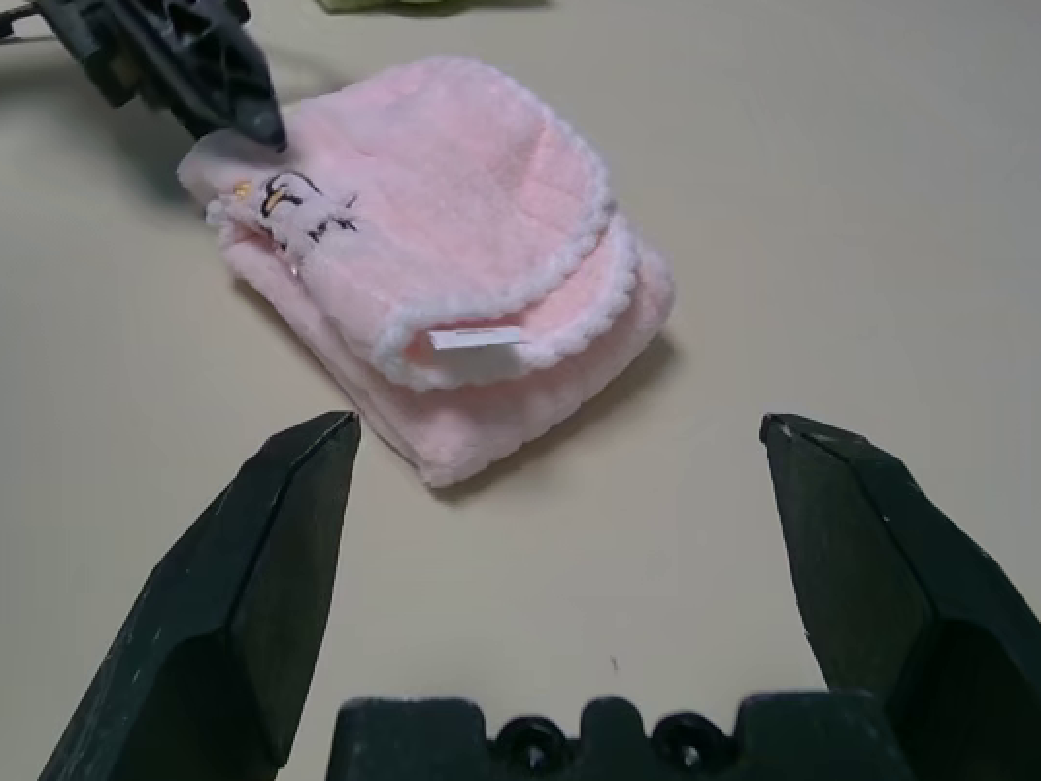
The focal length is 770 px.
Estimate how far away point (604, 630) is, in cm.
19.8
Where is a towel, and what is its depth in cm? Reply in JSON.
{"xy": [449, 259], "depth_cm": 24.6}
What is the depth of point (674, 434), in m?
0.251
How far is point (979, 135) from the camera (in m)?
0.454
